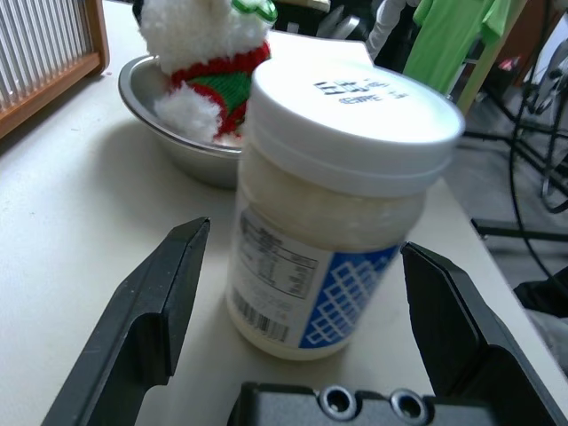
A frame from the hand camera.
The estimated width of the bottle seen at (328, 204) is 5 cm.
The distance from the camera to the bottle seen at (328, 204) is 9 cm.
